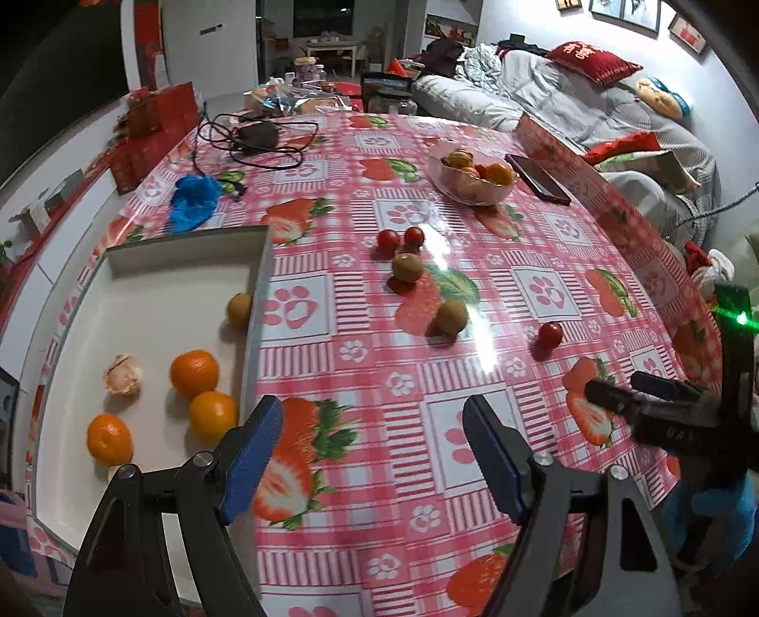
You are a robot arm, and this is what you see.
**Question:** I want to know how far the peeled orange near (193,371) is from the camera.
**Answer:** Approximately 15.7 centimetres.

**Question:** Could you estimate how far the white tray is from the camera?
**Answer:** Its depth is about 22.1 centimetres.

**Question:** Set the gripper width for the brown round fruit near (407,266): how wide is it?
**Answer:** 2.6 centimetres wide.

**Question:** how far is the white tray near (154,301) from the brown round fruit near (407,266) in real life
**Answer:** I get 23.8 centimetres.

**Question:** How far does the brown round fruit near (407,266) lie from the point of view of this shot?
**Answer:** 23.6 centimetres.

